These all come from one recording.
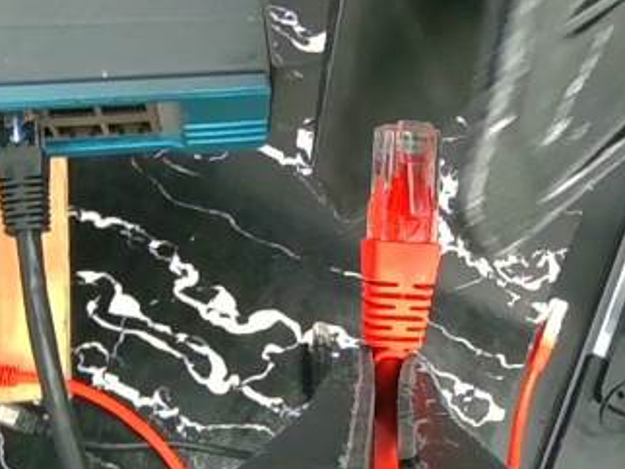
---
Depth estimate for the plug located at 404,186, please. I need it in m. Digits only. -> 0.139
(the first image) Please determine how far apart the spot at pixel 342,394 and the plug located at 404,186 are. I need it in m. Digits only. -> 0.042
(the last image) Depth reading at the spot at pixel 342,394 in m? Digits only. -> 0.117
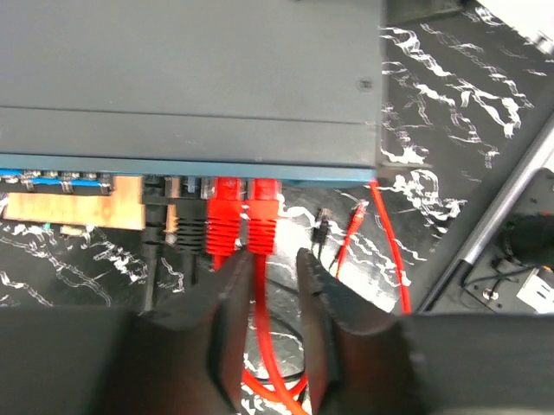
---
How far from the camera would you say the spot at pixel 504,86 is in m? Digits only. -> 0.462
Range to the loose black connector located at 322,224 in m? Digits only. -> 0.429
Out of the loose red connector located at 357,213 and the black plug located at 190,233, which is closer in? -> black plug
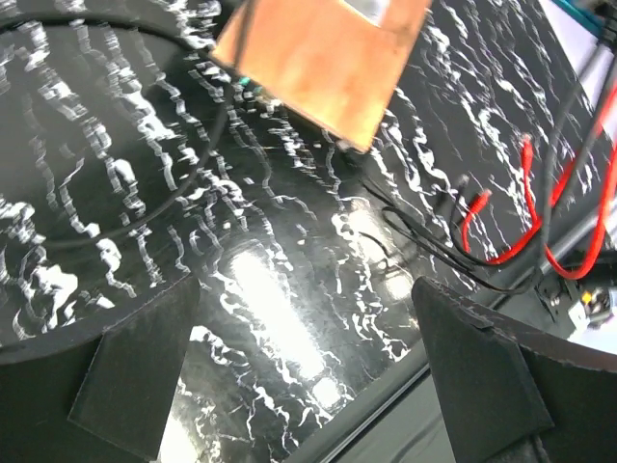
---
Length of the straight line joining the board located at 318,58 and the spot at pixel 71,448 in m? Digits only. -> 0.492
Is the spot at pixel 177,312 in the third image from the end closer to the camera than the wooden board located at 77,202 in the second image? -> No
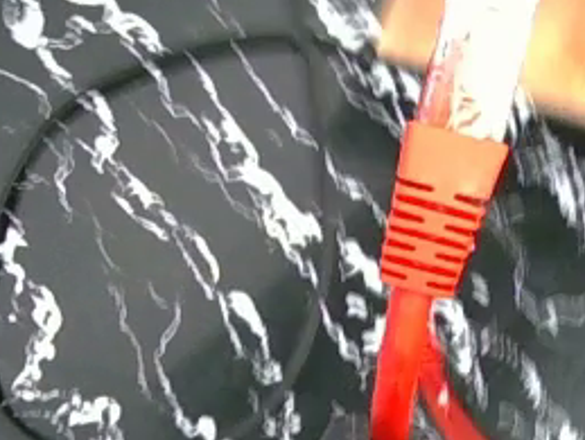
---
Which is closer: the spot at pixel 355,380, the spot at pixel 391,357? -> spot at pixel 391,357
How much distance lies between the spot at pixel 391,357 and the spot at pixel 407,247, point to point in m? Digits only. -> 0.016
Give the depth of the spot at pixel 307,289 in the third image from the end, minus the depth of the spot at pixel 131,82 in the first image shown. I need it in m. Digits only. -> -0.111
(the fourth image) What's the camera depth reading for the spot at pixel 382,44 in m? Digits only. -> 0.521
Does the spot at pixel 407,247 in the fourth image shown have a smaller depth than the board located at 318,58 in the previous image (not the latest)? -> Yes
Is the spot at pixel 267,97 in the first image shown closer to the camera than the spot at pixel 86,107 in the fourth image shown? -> Yes
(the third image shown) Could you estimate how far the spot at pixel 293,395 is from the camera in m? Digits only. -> 0.430
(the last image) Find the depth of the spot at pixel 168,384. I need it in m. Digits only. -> 0.511
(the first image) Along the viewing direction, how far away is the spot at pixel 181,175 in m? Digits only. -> 0.532
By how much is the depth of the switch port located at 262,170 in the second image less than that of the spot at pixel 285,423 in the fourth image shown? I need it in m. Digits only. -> 0.366
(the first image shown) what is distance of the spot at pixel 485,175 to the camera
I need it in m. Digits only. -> 0.112
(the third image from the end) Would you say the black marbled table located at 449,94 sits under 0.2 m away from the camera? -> No
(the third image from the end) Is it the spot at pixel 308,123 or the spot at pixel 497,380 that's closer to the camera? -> spot at pixel 497,380
